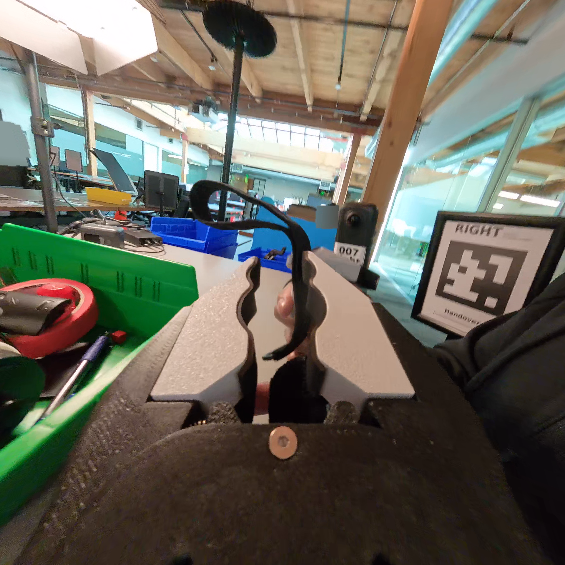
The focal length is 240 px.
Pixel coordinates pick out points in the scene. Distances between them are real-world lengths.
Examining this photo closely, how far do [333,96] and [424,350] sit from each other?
6.277 meters

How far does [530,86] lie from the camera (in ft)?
7.269

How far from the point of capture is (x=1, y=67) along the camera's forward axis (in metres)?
4.761

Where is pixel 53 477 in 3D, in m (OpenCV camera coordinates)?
(-0.145, 0.124, 0.150)

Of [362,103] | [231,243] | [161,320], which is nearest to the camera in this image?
[161,320]

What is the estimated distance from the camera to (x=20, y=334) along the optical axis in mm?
208

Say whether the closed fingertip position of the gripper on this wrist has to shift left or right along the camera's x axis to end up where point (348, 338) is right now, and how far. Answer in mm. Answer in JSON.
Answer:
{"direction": "right", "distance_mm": 22}

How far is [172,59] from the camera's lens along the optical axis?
13.638ft

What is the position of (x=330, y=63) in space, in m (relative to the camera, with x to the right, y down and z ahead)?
(0.792, -3.650, 3.949)

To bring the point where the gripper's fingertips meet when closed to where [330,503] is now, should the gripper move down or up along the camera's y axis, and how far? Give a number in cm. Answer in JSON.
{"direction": "down", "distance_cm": 5.6}

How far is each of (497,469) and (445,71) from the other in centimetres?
525.2

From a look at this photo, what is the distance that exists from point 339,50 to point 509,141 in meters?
2.832

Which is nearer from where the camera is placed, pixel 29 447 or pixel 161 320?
pixel 29 447

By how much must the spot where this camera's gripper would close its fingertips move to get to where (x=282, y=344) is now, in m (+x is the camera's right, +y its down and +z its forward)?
(-0.001, 0.106, 0.189)

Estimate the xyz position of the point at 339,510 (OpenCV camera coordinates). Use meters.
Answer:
(0.010, 0.040, 0.041)

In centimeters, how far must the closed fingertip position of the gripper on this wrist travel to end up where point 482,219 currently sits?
61.2

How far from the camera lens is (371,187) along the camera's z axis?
1615 millimetres

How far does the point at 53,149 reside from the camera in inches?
138.89

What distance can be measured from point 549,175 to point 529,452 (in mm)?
4309

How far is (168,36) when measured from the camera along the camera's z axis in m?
4.015

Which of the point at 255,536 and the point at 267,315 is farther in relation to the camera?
the point at 267,315

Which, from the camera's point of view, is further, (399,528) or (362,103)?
(362,103)

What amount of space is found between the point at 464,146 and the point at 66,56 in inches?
188.62

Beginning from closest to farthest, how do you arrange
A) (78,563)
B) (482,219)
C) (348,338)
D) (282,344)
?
(78,563) < (348,338) < (282,344) < (482,219)

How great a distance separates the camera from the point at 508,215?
0.503 metres

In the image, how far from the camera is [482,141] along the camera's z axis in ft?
10.723

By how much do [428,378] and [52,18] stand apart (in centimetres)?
89.9
